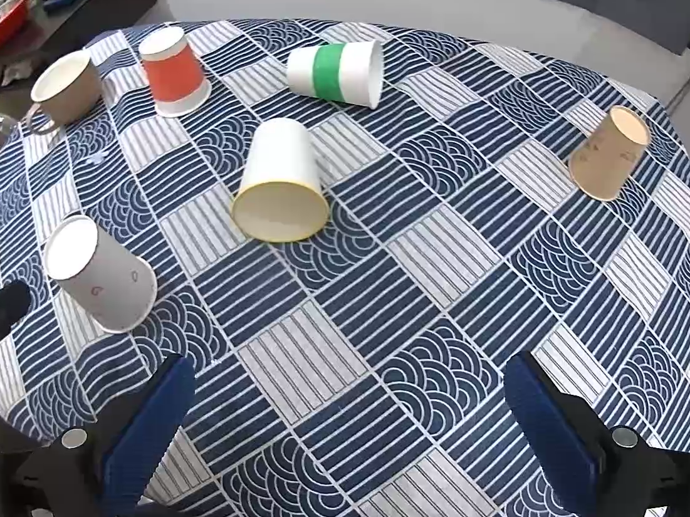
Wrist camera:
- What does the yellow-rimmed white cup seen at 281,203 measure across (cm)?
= 6.4
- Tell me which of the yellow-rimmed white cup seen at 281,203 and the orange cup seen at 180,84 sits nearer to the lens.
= yellow-rimmed white cup
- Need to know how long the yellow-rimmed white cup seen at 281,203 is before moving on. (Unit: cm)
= 10.4
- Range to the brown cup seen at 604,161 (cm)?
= 31.2
